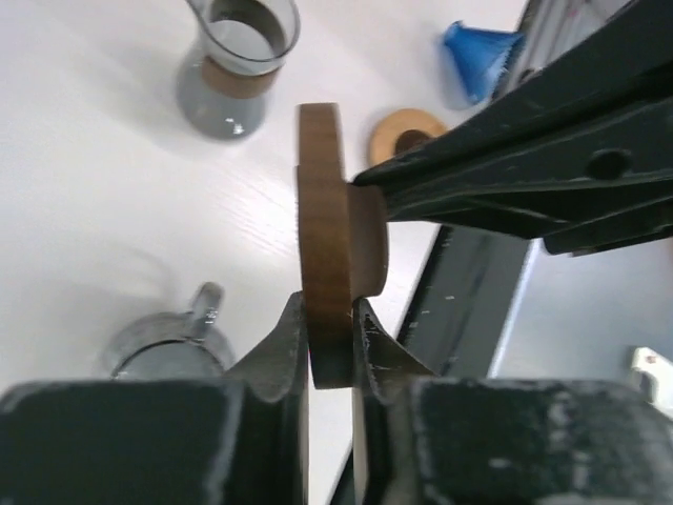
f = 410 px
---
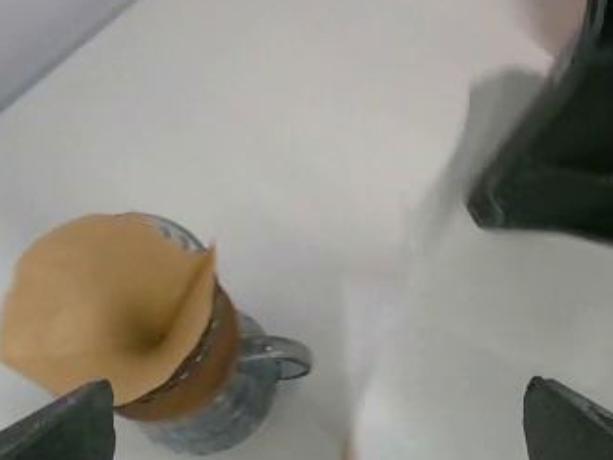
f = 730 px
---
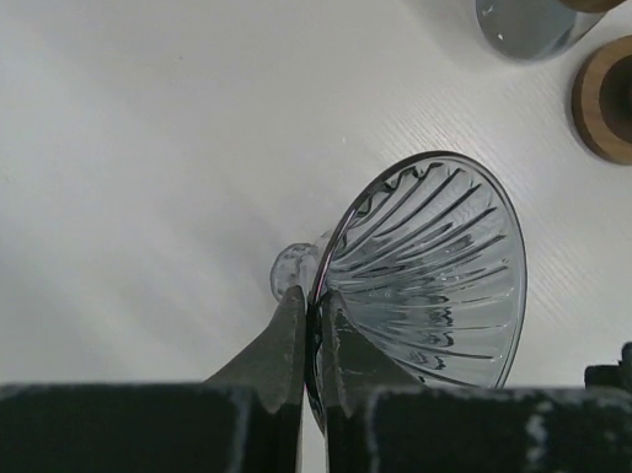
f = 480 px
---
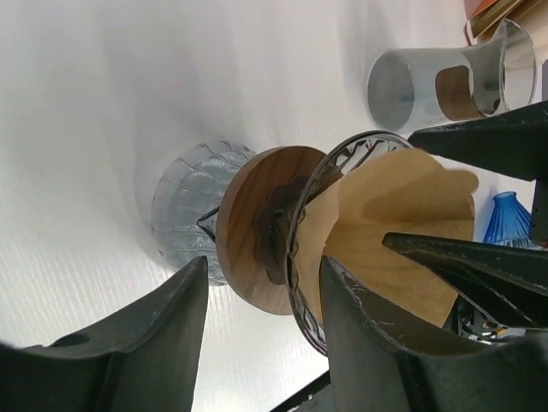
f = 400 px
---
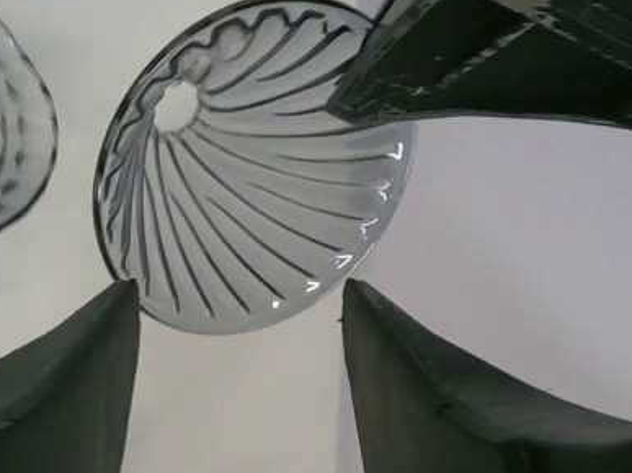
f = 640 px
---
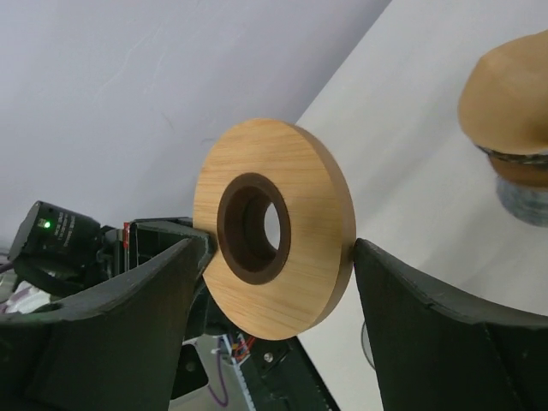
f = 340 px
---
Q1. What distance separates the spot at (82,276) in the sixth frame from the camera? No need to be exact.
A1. 0.30m

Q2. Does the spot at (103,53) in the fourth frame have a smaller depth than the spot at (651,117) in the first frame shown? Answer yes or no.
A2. no

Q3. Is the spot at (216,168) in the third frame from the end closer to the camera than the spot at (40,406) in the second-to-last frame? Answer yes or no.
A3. no

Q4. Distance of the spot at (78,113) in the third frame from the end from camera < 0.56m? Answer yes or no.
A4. yes

